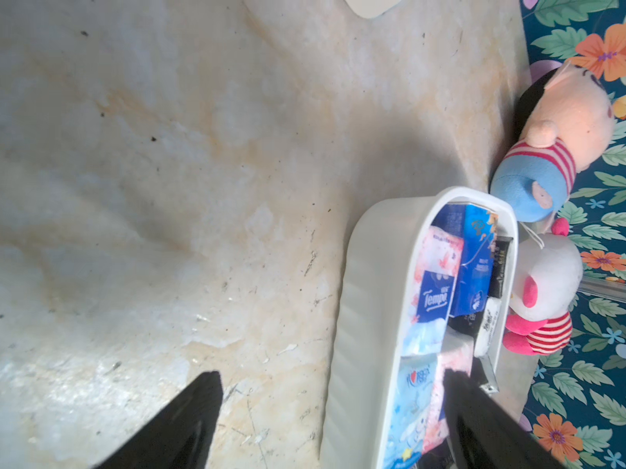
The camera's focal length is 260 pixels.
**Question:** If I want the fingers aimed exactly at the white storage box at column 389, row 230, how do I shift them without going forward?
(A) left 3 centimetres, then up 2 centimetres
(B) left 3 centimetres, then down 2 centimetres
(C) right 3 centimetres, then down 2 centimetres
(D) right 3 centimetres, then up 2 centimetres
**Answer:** (D)

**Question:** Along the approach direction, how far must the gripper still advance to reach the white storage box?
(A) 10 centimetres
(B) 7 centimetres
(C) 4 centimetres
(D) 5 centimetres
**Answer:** (B)

